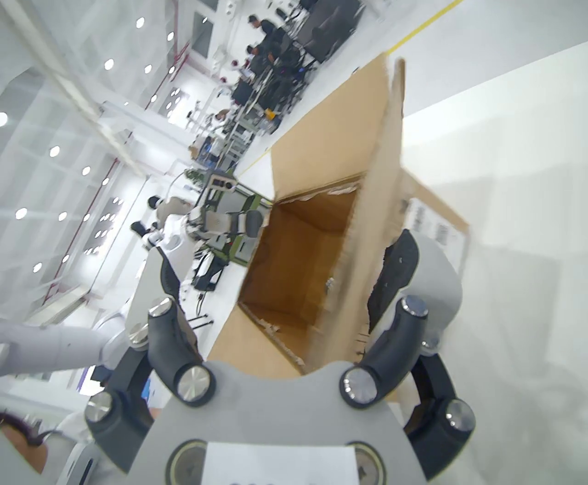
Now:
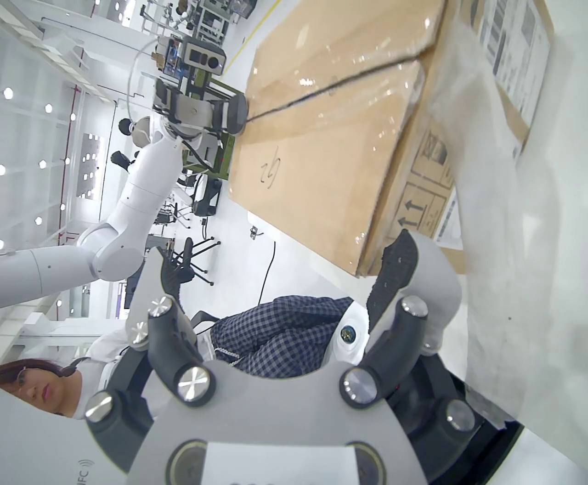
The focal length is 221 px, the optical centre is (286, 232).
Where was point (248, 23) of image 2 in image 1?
[271, 137]
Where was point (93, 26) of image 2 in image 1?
[145, 117]
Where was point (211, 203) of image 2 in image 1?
[212, 279]
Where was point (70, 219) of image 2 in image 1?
[68, 272]
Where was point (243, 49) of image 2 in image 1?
[265, 155]
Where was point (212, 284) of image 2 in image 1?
hidden
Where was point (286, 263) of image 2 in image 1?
hidden
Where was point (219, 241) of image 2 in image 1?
[212, 320]
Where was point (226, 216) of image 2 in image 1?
[225, 293]
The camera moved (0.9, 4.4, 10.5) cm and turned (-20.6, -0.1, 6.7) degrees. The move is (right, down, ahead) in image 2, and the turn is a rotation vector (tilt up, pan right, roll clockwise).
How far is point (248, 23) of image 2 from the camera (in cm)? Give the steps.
Match in image 1: (271, 137)
Lens distortion: too large to triangulate
Estimated depth ~ 305.6 cm
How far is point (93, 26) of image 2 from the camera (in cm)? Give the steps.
Match in image 1: (145, 117)
Lens distortion: too large to triangulate
Estimated depth ~ 353.1 cm
